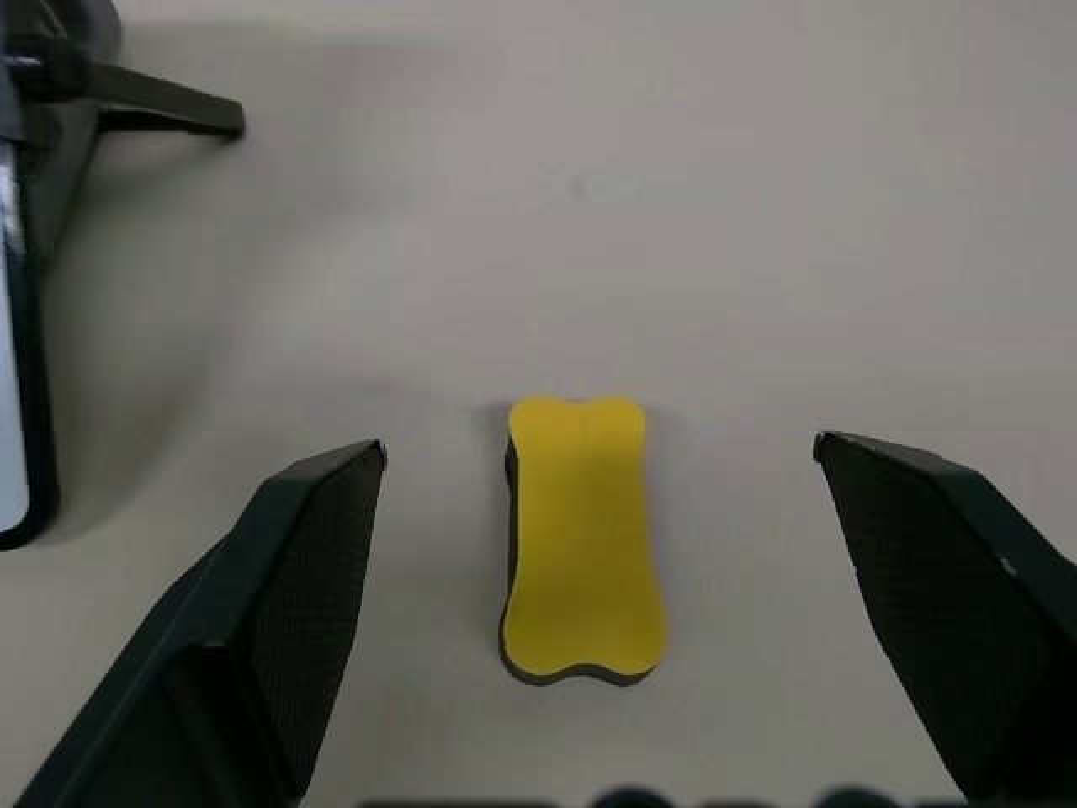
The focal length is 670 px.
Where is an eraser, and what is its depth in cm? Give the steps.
Location: (576, 539)
Opposite edges: (583, 401), (583, 675)
Apparent size = 675 - 401 = 274 px
True size ≈ 6.9 cm
Distance from the camera = focal length * true size / apparent size = 670 * 6.9 / 274 = 16.9 cm
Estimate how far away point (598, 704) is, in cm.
15.5
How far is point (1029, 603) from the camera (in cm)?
6.1
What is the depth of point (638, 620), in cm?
15.4
